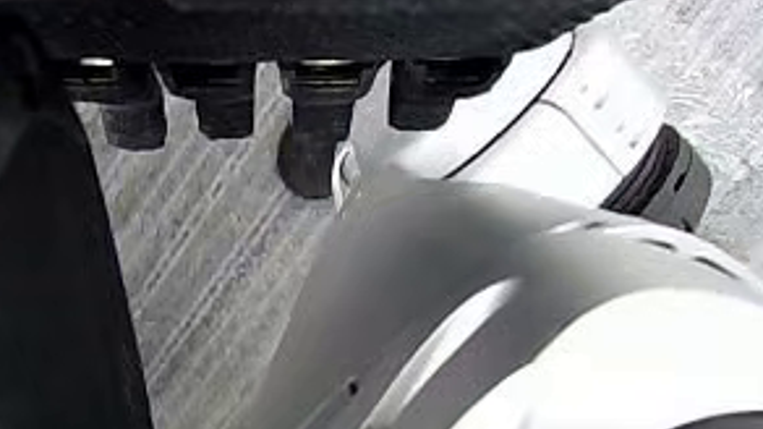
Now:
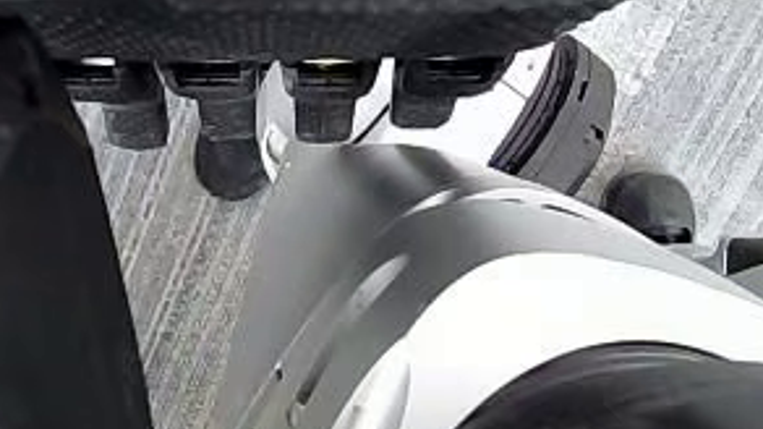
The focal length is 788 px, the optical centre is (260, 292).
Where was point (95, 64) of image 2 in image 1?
on the gripper
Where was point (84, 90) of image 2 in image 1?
on the gripper
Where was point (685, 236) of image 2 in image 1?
hidden
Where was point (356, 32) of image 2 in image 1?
on the gripper
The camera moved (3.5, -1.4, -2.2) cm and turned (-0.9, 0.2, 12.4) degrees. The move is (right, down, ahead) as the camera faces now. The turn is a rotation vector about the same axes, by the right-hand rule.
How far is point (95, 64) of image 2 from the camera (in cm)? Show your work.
Match in image 1: it moves with the camera, so can't triangulate
Depth: about 9.5 cm
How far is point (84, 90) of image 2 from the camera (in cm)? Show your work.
Match in image 1: it moves with the camera, so can't triangulate
Depth: about 10.3 cm
